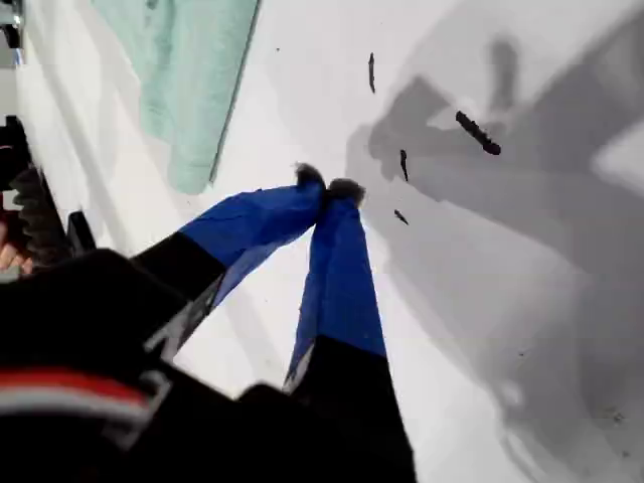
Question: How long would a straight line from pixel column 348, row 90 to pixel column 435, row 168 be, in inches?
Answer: ~1.6 in

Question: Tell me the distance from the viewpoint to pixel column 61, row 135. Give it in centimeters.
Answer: The camera is 56.4 cm from pixel column 61, row 135.

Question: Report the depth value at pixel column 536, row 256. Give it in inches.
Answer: I'd estimate 4.8 in.

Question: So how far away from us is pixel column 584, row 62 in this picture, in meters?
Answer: I'd estimate 0.100 m.

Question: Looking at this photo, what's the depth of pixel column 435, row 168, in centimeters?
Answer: Approximately 13.8 cm.

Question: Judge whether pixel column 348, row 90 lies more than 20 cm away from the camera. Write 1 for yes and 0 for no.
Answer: 0

